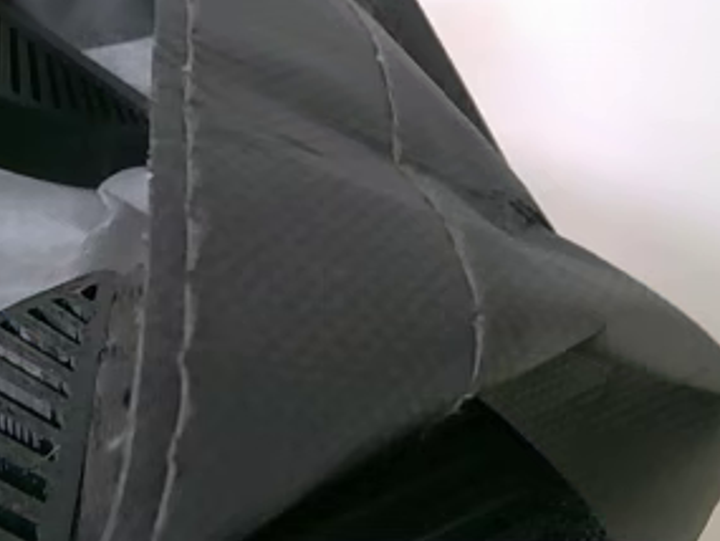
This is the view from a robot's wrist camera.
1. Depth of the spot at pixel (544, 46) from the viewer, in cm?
roughly 45.8 centimetres
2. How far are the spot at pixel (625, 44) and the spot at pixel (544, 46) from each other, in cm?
roughly 4.5 centimetres
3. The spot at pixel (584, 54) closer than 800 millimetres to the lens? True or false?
true
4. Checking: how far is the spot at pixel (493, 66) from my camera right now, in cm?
roughly 49.1 centimetres
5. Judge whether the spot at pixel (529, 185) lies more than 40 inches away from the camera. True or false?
false
